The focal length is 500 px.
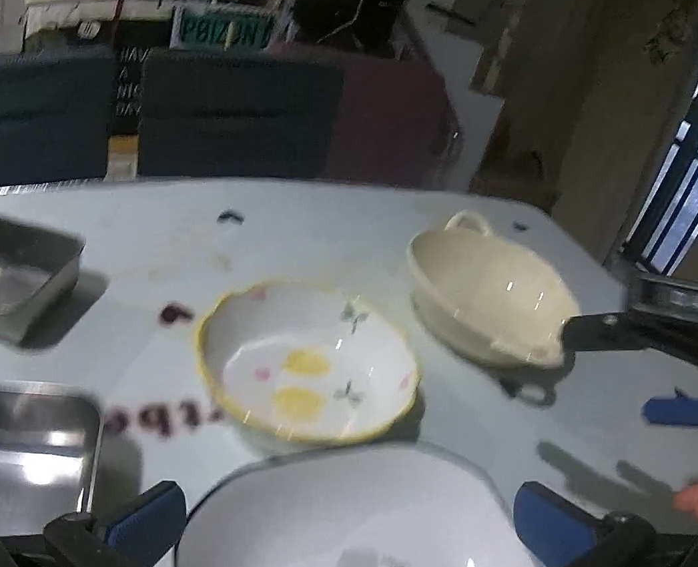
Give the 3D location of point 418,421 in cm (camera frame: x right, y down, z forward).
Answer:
(4.9, 9.5, 33.6)

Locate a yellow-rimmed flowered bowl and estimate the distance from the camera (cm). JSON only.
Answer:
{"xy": [308, 371], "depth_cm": 34.2}

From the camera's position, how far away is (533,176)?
2.83 meters

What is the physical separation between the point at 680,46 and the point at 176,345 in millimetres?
2110

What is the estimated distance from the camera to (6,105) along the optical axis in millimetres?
667

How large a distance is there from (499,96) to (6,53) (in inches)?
89.91

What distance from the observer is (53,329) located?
321mm

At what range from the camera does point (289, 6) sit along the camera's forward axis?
1650 millimetres

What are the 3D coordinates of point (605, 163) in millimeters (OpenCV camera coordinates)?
(1392, -711, 2445)

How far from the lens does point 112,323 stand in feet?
1.12

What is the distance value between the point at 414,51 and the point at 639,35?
1.31 metres

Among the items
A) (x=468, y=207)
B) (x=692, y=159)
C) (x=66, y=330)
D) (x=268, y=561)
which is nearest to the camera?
(x=268, y=561)

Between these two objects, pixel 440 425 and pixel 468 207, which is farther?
pixel 468 207

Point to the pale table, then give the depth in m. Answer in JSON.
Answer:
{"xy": [618, 451], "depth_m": 0.360}

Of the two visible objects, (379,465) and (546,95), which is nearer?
(379,465)

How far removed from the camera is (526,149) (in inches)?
110.06

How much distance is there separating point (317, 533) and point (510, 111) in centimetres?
269.4

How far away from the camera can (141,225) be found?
0.46 m

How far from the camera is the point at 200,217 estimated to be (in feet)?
1.62
